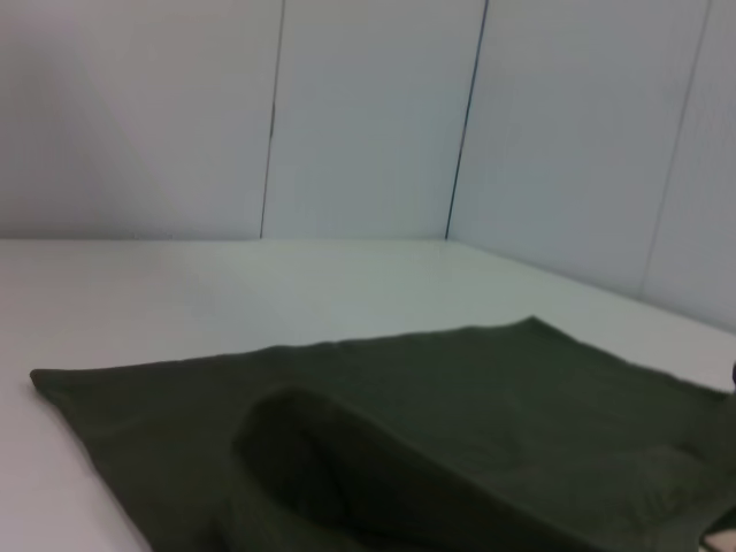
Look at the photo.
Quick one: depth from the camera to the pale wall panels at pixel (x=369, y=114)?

~112.3 cm

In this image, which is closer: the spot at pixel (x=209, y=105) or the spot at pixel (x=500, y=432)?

the spot at pixel (x=500, y=432)

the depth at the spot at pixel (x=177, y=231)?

~97.1 cm

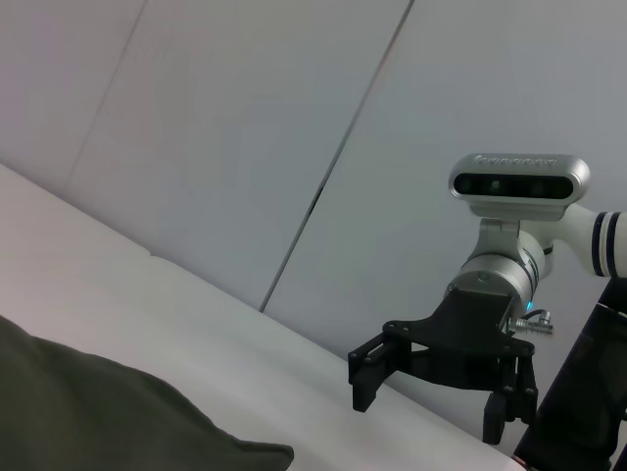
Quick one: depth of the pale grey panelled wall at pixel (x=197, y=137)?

~92.7 cm

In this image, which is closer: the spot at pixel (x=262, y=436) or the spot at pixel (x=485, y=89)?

the spot at pixel (x=262, y=436)

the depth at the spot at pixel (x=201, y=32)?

~92.6 cm

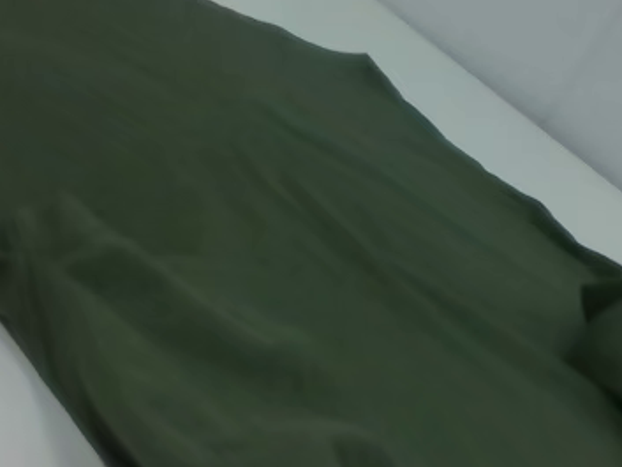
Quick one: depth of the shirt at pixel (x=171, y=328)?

~32.4 cm

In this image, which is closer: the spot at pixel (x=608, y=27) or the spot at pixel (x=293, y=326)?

the spot at pixel (x=293, y=326)

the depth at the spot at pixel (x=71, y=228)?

~32.3 cm

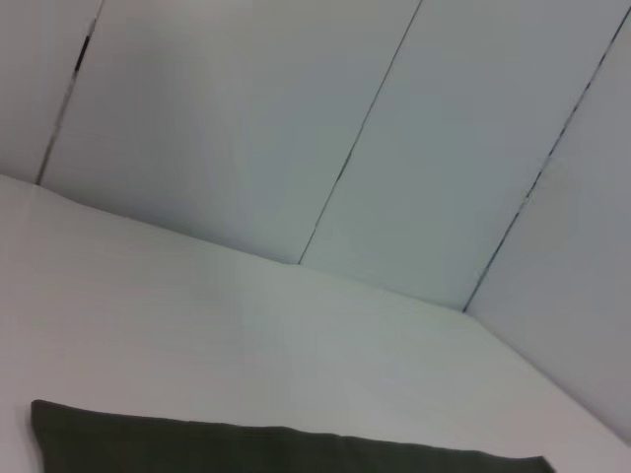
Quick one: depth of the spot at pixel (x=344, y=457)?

~49.3 cm

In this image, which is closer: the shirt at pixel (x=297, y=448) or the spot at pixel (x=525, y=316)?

the shirt at pixel (x=297, y=448)

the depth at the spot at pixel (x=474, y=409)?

~72.0 cm

